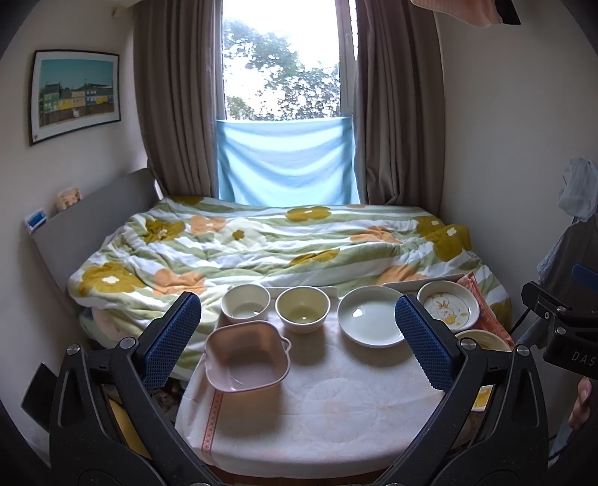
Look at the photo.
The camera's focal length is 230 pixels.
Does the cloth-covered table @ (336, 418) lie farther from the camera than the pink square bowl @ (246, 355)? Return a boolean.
false
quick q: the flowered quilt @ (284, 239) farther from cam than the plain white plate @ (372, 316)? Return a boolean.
true
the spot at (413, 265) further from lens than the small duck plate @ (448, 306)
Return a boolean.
true
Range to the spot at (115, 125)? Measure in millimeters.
approximately 1025 millimeters
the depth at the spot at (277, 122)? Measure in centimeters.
approximately 152.0 centimeters
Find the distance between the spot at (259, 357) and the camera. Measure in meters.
approximately 0.413 meters
